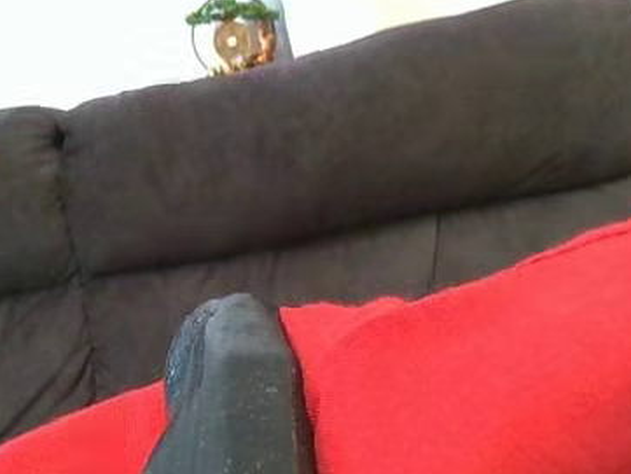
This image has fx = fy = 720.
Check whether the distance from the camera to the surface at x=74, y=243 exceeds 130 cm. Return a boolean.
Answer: False
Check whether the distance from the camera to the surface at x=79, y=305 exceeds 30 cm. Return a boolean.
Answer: True
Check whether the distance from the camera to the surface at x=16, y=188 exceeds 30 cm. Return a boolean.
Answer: True
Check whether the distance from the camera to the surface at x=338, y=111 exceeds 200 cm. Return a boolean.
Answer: False
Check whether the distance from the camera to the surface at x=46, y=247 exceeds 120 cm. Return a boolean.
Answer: False
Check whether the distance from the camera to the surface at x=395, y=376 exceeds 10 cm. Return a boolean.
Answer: False
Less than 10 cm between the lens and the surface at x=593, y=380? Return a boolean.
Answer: True
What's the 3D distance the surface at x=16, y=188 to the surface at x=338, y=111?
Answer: Approximately 36.3 cm
